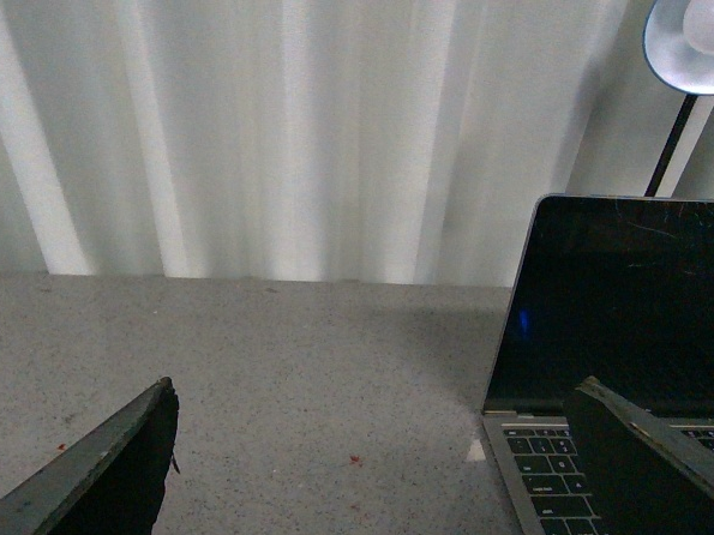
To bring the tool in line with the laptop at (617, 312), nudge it right.
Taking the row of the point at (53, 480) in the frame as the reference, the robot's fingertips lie above it.
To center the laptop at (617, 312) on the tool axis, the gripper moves 0.221 metres right and 0.132 metres down.
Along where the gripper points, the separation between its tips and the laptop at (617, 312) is 0.243 metres.
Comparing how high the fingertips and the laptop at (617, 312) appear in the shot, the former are lower.
